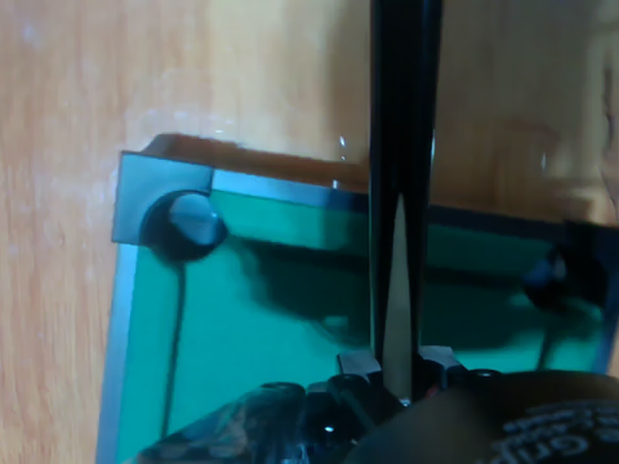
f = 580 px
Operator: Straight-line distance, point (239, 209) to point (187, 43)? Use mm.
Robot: 91 mm
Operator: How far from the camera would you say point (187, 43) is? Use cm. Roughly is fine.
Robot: 29 cm
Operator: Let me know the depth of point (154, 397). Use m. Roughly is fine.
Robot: 0.28 m
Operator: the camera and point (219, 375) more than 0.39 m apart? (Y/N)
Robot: N
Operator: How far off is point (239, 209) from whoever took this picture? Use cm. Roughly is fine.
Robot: 27 cm
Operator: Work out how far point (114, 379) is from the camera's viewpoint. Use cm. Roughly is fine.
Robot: 28 cm
